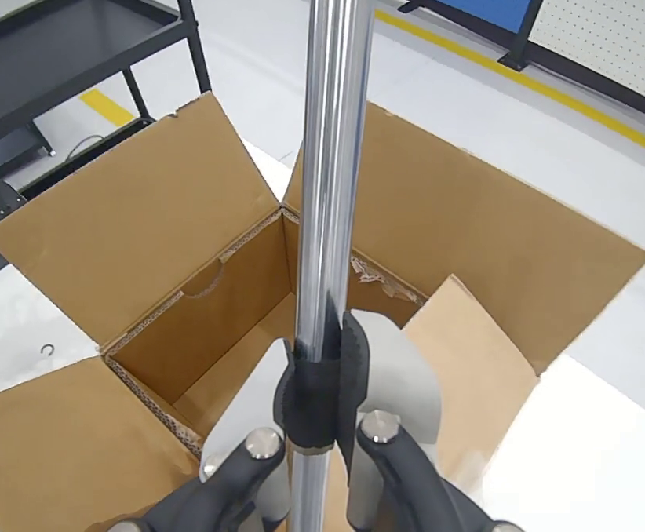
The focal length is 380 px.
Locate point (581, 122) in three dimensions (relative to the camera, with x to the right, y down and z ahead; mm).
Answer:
(1261, -698, 1881)

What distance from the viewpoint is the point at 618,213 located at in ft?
5.049

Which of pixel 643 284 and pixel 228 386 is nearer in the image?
pixel 228 386

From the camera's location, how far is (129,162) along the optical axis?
33.9 cm

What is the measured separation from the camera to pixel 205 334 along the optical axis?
430 mm

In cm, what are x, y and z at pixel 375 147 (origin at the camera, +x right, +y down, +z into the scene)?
(4.7, -10.5, 36.9)

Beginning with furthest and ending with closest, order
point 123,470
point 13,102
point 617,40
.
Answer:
point 617,40, point 13,102, point 123,470

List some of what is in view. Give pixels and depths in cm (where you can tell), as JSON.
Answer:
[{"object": "box", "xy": [78, 240], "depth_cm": 31.3}, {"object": "small metal ring", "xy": [47, 349]}]

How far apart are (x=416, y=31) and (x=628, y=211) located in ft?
5.055

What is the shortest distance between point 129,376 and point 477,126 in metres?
1.901

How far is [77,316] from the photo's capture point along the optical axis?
311mm

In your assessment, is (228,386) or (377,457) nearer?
(377,457)

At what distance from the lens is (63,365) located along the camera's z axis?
479 millimetres

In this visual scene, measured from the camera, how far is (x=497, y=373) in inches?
11.52

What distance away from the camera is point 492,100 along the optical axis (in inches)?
77.18

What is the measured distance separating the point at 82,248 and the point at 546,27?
2394 mm

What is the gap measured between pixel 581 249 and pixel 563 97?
215.4cm

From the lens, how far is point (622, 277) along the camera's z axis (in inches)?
11.12
